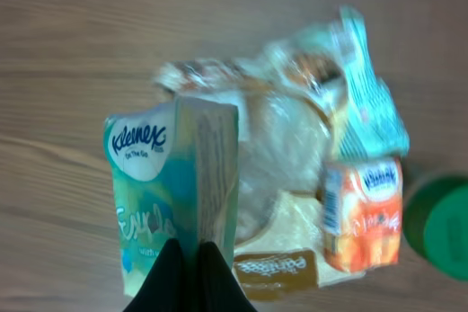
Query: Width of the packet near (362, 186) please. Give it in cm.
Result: Probably around 5.2 cm.
